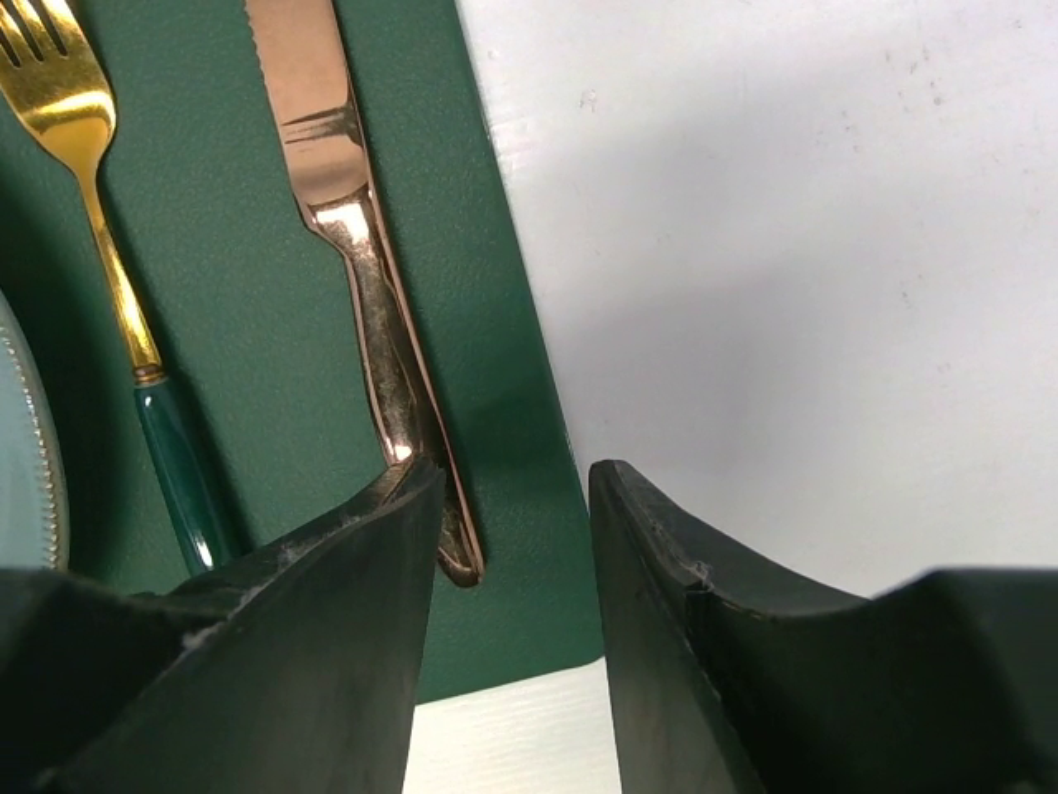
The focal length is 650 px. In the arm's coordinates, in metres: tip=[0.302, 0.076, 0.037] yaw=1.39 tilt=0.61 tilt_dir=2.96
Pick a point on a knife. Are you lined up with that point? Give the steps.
Knife: pixel (295, 32)
Spot straight below the gripper: (515, 438)
Error right in the image ≈ -0.049 m
Error up in the image ≈ 0.098 m
Image right, in the arm's axes = (cos(yaw), sin(yaw)) = (cos(1.39), sin(1.39)) = (0.180, 0.984)
Image up, in the arm's axes = (-sin(yaw), cos(yaw)) = (-0.984, 0.180)
Move = error right × image right + error up × image up = -0.049 × (0.180, 0.984) + 0.098 × (-0.984, 0.180) = (-0.105, -0.031) m
Goal = tip + move = (0.302, 0.076) + (-0.105, -0.031) = (0.197, 0.045) m
Distance to move = √((-0.105)² + (-0.031)²) = 0.109 m
Lined up (within 0.02 m)? 0.109 ≥ 0.02, so no
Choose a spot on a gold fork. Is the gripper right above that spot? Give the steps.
Gold fork: pixel (53, 83)
Spot straight below the gripper: (515, 438)
Error right in the image ≈ -0.104 m
Error up in the image ≈ 0.086 m
Image right, in the arm's axes = (cos(yaw), sin(yaw)) = (cos(1.39), sin(1.39)) = (0.180, 0.984)
Image up, in the arm's axes = (-sin(yaw), cos(yaw)) = (-0.984, 0.180)
Move = error right × image right + error up × image up = -0.104 × (0.180, 0.984) + 0.086 × (-0.984, 0.180) = (-0.103, -0.087) m
Goal = tip + move = (0.302, 0.076) + (-0.103, -0.087) = (0.199, -0.011) m
Distance to move = √((-0.103)² + (-0.087)²) = 0.135 m
Lined up (within 0.02 m)? 0.135 ≥ 0.02, so no
